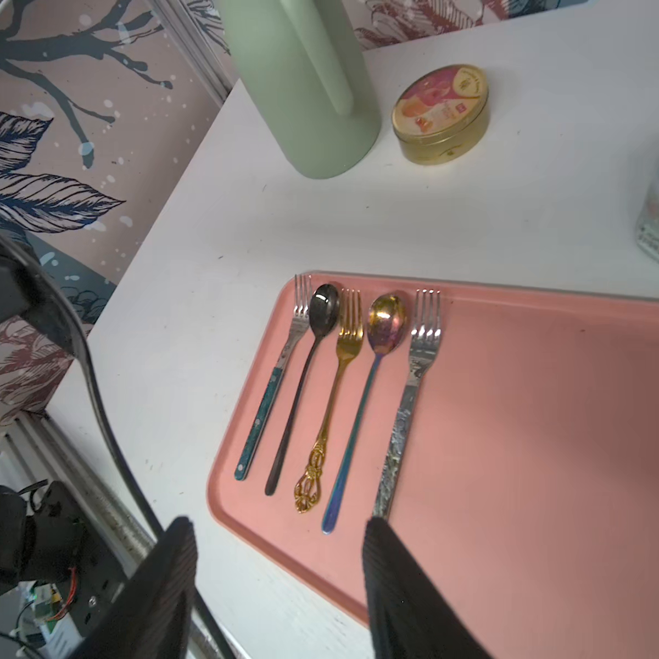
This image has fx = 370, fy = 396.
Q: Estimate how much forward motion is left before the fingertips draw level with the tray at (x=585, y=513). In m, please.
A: 0.106 m
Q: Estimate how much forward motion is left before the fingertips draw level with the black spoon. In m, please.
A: 0.313 m
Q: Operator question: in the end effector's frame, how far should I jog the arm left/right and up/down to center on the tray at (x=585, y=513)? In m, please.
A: 0.202 m right, 0.124 m down
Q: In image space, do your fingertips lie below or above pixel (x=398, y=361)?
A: below
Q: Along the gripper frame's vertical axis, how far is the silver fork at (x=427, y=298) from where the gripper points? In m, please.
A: 0.049 m down
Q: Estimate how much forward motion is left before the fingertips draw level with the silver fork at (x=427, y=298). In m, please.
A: 0.269 m
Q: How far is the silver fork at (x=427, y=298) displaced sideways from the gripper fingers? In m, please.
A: 0.142 m right
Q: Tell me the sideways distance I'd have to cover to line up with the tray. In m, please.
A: 0.202 m right
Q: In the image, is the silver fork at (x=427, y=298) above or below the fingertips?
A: above
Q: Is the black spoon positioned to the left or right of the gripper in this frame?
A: right
